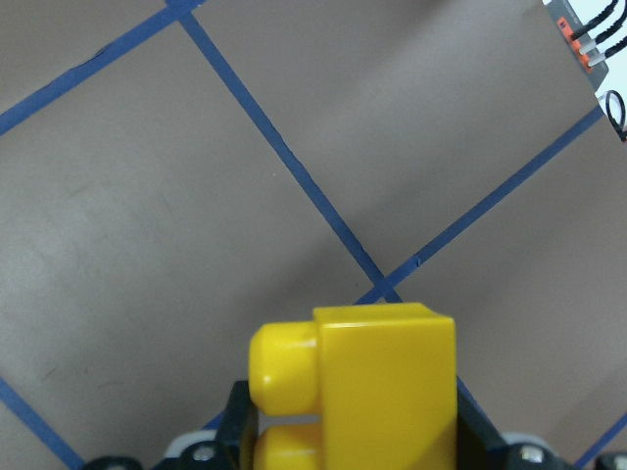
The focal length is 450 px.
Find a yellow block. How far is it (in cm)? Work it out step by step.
Position in the image: (370, 367)
Endpoints: (250, 386), (456, 386)
Span in pixels = 456 - 250 = 206 px
True span ≈ 5.8 cm
Distance = focal length × true span / span in pixels = 450 × 5.8 / 206 = 12.7 cm
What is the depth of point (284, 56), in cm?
31.5
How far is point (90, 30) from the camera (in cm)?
28.8
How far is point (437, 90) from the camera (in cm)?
34.1
